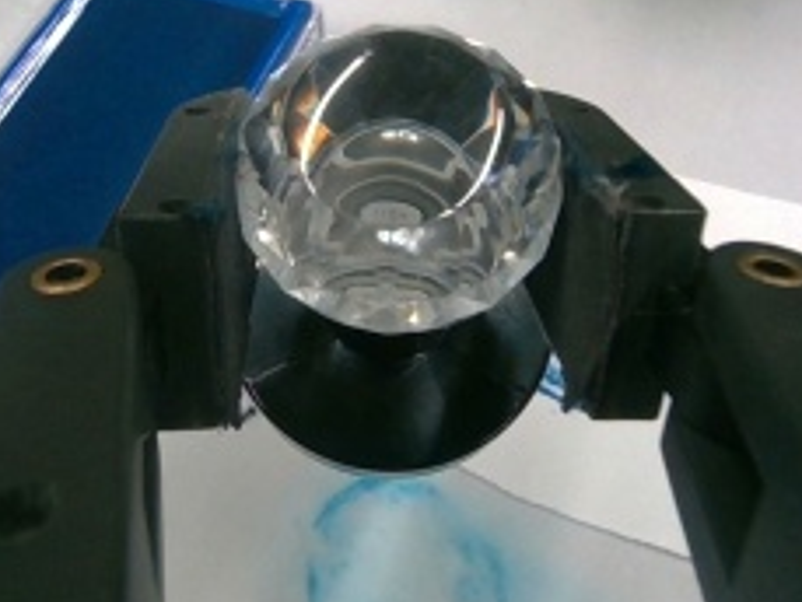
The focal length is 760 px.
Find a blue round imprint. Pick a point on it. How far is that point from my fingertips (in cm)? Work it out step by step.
Where the fingertips would meet: at (377, 171), depth: about 10.8 cm
Blue round imprint: at (401, 561), depth: about 17.8 cm
Ahead = object depth - fingertip depth = 17.8 - 10.8 = 7.0 cm
Right of the fingertips: about 0.9 cm
Down from the fingertips: about 8.9 cm
Straight-line distance = sqrt(ahead^2 + right^2 + down^2) = sqrt(7.0^2 + 0.9^2 + 8.9^2) = 11.4 cm
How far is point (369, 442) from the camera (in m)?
0.104
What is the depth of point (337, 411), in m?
0.106
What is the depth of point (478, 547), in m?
0.178
